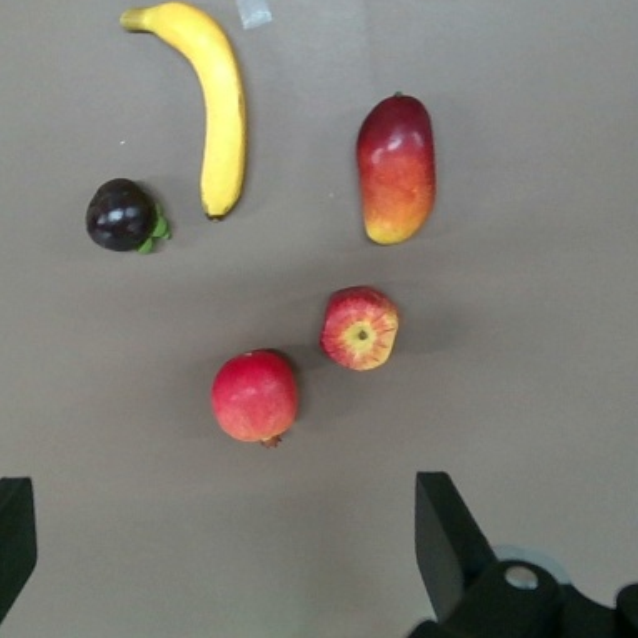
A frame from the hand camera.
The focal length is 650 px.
How far do I need to slide sideways to line up with the apple at pixel (358, 330)? Answer in a sentence.
The sideways correction needed to align the end effector with the apple at pixel (358, 330) is 83 millimetres right.
fingertips to the banana, forward component along the gripper's pointing direction only? Answer in a sentence.
Ignoring sideways offset, the banana is ahead of the fingertips along the gripper's axis by 380 millimetres.
What direction, left or right, puts the gripper in line with the banana? Answer in a sentence.
Measured against the claw, the banana lies left.
Is the red fruit at pixel (255, 392) less than 200 millimetres from where the fingers end?
no
Along the gripper's forward direction, how far do the fingertips have left to the apple at pixel (358, 330)? Answer in a sentence.
Projected onto the approach axis, the distance from the fingertips to the apple at pixel (358, 330) comes to 365 millimetres.
